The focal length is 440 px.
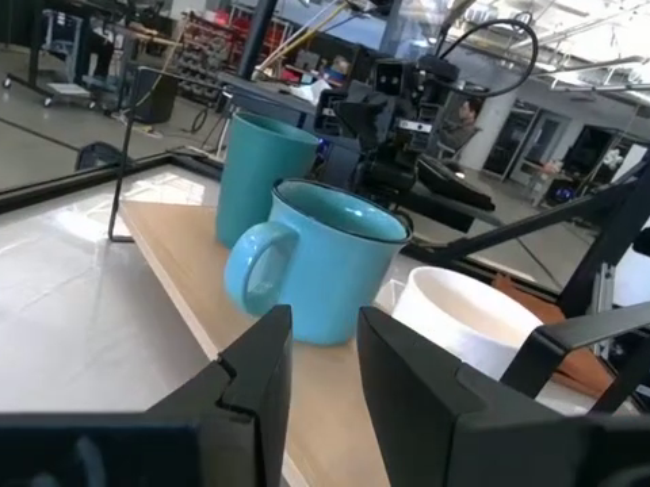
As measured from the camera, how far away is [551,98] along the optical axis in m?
4.16

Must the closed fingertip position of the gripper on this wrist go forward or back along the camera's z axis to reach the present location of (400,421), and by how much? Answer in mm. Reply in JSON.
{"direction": "back", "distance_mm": 28}

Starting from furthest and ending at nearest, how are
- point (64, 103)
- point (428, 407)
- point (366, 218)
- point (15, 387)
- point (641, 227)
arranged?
point (64, 103), point (641, 227), point (366, 218), point (15, 387), point (428, 407)

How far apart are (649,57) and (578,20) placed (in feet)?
2.18

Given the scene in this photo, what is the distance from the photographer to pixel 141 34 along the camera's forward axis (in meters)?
3.45

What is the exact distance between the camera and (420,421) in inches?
2.89

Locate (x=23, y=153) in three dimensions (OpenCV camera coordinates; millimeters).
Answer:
(-1661, -498, 2266)

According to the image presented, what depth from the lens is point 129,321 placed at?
12.94 inches

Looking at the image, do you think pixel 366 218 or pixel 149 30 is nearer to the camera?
pixel 366 218

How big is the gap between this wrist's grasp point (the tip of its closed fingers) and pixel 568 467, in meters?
0.07

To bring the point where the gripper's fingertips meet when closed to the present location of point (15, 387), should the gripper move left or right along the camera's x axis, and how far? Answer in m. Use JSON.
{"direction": "left", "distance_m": 0.185}

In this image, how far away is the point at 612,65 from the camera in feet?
13.59

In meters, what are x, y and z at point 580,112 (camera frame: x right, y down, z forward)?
(2.269, -1.169, 4.114)

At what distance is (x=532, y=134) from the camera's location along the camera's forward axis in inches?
165.85

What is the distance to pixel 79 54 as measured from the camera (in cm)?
351.6

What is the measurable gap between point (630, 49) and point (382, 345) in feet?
16.71

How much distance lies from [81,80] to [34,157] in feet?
5.54

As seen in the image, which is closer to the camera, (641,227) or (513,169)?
(641,227)

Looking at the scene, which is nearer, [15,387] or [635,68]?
[15,387]

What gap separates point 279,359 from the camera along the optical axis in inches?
2.96

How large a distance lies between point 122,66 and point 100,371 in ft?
12.87

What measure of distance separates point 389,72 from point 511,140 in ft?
12.98

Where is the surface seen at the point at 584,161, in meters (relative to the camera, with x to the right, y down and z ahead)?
(2.241, -0.713, 4.002)

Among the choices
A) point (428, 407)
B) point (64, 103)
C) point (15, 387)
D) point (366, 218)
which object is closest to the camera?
point (428, 407)

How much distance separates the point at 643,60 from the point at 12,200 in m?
5.01

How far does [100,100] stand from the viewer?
348.4 centimetres

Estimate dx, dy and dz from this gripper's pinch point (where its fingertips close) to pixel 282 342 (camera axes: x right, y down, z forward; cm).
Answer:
(-0.9, -0.1, -2.8)
